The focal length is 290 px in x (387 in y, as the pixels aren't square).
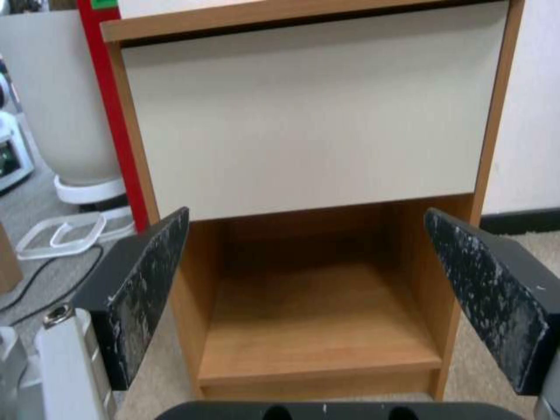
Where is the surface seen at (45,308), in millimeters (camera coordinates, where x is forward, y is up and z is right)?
(671, -176, -558)

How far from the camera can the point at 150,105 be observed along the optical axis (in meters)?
0.28

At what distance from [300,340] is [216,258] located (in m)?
0.21

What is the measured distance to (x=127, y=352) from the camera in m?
0.08

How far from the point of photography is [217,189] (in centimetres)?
31.6

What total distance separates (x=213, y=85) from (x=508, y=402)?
0.55 meters

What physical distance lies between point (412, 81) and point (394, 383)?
351 mm

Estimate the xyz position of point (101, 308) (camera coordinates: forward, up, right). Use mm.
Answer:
(70, -18, -44)

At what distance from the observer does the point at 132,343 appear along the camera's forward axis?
0.08m

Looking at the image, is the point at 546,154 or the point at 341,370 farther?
the point at 546,154

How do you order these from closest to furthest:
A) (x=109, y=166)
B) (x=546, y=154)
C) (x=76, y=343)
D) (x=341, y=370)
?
(x=76, y=343) < (x=341, y=370) < (x=546, y=154) < (x=109, y=166)

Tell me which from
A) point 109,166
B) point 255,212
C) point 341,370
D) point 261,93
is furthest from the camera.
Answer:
point 109,166

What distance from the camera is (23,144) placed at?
127.5cm

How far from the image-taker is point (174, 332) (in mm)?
594

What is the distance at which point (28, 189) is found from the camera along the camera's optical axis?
122.6 centimetres

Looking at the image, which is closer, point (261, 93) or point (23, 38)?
point (261, 93)

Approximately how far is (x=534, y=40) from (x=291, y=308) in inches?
24.76

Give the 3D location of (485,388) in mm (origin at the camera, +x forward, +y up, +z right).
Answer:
(456, -217, 333)

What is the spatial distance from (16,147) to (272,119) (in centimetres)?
150.9

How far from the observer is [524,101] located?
61.1 cm

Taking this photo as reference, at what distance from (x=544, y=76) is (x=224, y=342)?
0.76 meters

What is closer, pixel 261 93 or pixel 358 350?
pixel 261 93

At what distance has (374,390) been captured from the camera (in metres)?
0.46
